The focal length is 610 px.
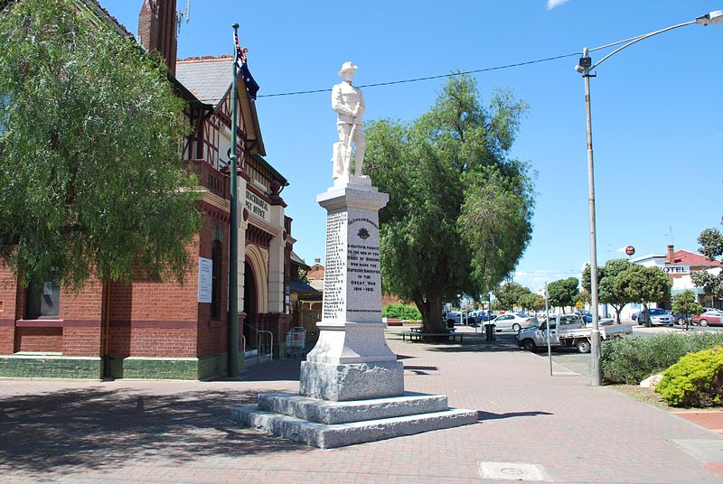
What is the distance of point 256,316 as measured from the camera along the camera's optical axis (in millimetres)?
20844

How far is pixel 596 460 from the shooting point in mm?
7332

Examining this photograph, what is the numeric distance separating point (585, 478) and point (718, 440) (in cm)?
319

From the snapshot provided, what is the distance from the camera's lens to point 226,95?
20125mm

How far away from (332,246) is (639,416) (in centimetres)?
601

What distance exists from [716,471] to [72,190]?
9.22 meters

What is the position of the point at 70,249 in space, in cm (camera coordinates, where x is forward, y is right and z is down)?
(956, -455, 12)

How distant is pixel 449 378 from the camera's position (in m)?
16.4

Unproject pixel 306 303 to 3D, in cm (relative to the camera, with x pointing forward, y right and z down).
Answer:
(4872, -436, 494)

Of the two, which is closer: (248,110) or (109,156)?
(109,156)

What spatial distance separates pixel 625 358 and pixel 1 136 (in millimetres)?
13988

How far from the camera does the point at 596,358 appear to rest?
15031 millimetres

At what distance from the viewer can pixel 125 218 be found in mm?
9648

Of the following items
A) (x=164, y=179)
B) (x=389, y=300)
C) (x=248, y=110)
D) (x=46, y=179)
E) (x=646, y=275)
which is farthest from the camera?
(x=389, y=300)

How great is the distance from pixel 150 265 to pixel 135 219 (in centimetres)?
119

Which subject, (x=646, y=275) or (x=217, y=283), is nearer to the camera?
(x=217, y=283)

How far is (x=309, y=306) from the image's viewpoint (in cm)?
4812

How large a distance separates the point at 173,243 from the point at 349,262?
10.1 ft

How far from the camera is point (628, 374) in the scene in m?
15.0

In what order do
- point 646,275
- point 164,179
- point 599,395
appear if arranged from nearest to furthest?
1. point 164,179
2. point 599,395
3. point 646,275

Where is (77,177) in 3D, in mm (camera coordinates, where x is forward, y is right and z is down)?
(8930, -4154, -944)

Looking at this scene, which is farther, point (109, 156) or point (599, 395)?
point (599, 395)

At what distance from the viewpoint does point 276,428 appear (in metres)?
8.64
